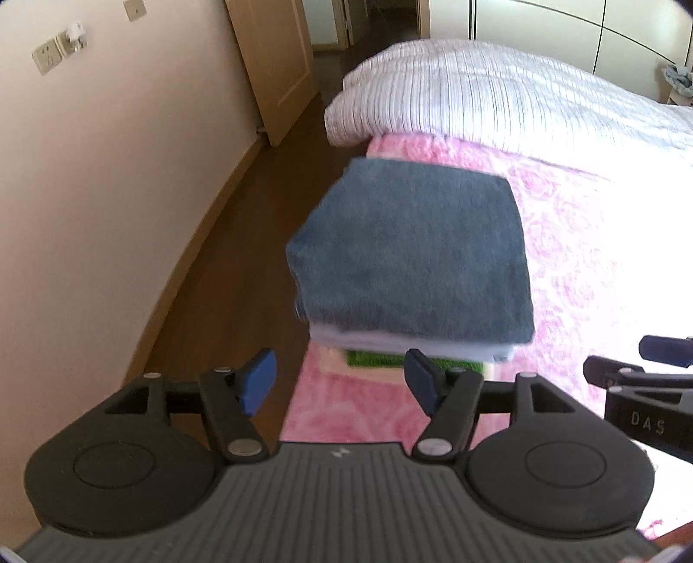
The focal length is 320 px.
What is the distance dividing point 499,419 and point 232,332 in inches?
37.21

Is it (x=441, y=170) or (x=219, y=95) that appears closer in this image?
(x=441, y=170)

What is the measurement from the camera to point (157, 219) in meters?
1.037

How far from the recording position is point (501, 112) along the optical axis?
599 millimetres

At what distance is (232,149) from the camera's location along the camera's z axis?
139.9 cm

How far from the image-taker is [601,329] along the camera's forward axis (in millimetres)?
404

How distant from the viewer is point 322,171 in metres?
1.478

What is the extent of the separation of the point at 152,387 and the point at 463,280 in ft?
0.950

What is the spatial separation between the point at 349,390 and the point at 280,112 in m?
1.638

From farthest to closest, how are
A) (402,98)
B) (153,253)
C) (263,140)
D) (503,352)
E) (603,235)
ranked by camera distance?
(263,140), (153,253), (402,98), (603,235), (503,352)

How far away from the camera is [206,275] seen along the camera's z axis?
1230 millimetres

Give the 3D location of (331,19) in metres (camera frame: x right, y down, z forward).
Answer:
(-0.112, -2.395, 2.260)

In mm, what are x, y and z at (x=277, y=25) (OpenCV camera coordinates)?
(-352, -1351, 1298)

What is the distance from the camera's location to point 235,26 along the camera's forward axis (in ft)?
3.376

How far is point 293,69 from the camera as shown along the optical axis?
1597mm

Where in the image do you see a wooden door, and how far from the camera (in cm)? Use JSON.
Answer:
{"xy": [273, 56], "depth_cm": 137.4}

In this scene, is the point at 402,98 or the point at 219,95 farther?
the point at 219,95

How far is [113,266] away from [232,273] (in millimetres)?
482
